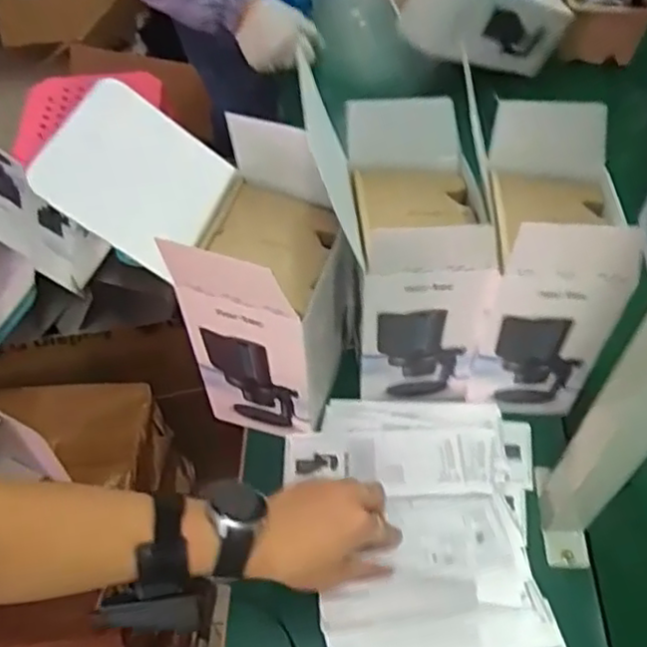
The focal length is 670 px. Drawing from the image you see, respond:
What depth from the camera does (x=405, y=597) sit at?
0.58 m

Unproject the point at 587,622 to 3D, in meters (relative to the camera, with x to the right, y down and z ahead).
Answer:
(0.246, 0.278, 0.613)

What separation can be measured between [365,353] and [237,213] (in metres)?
0.18

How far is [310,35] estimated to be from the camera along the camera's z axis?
906 millimetres

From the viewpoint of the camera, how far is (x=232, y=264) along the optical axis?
49.3 centimetres

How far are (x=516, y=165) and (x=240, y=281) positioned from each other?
0.985 feet

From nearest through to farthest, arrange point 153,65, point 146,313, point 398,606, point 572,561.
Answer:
point 398,606 < point 572,561 < point 146,313 < point 153,65

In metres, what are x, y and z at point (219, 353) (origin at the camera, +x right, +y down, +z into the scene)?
(-0.095, 0.028, 0.624)

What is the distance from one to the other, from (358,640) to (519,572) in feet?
0.49

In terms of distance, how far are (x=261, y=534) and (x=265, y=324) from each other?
0.17 metres

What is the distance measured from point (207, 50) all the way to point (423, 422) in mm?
782

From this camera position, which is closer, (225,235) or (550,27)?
(225,235)

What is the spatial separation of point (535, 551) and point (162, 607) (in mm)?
365

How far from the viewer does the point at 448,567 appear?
0.58 m

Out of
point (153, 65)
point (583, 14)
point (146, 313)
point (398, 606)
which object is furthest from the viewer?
point (153, 65)

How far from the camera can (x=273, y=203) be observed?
2.100 feet

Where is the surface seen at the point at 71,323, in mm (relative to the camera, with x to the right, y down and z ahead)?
(-422, 0, 1145)

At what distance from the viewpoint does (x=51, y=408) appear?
3.300ft

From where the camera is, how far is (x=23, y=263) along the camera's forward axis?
1013 millimetres

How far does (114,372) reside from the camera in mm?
1098

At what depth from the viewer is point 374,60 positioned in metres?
1.27

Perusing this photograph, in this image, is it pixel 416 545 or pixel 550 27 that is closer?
pixel 416 545

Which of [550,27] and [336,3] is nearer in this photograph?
[550,27]
